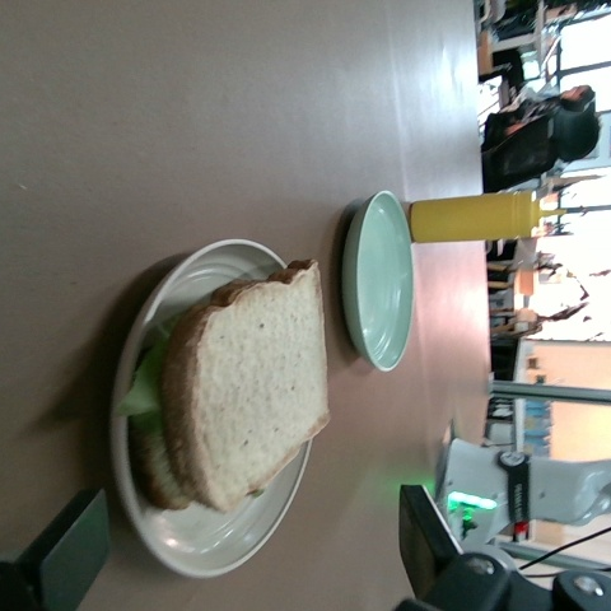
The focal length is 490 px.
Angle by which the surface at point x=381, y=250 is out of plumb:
82 degrees
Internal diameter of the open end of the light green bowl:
8 inches
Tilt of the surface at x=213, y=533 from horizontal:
20 degrees
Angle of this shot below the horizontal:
27 degrees
